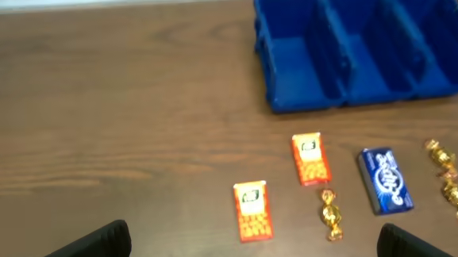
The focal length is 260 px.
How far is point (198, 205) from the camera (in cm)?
30.0
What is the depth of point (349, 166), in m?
0.329
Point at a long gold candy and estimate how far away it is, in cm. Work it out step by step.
Position in the image: (332, 217)
Edges: (324, 189), (337, 240)
Size in pixels = √((337 − 324)² + (240 − 189)²) = 53 px
Physical size ≈ 5.7 cm
Distance = focal length × physical size / size in pixels = 260 × 5.7 / 53 = 28.0 cm
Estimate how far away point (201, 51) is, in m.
0.417
